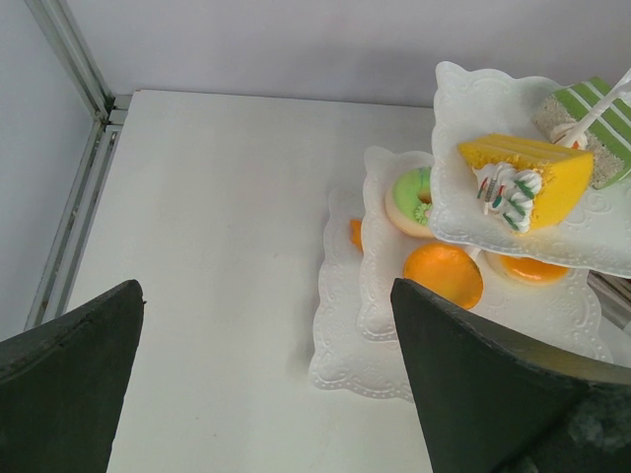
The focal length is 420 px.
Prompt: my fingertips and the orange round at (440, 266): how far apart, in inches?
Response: 9.4 inches

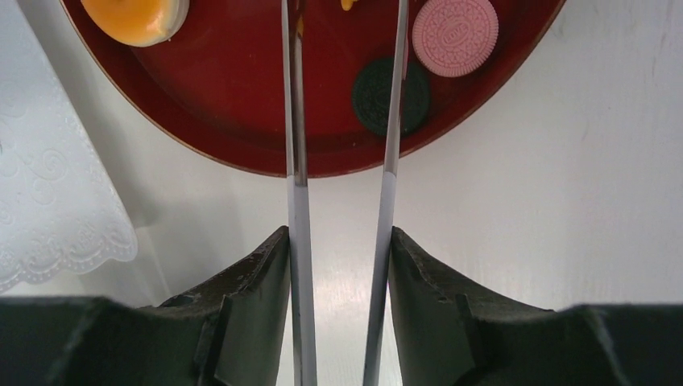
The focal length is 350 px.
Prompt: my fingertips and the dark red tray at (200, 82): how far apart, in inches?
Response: 6.2 inches

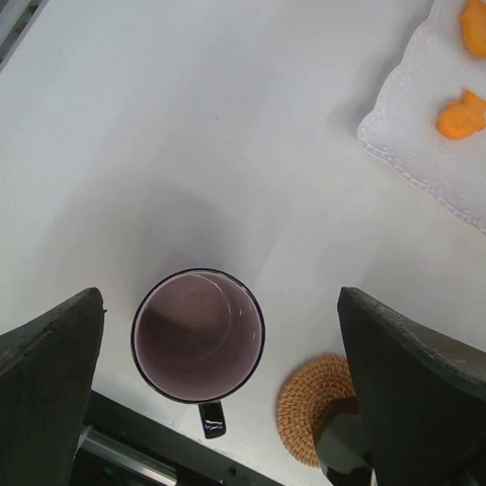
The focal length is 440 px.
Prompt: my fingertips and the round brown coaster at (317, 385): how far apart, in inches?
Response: 10.9 inches

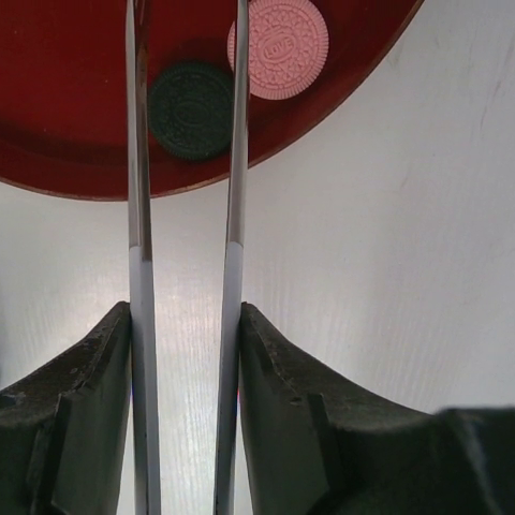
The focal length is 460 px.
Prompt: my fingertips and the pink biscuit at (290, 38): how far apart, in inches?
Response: 5.3 inches

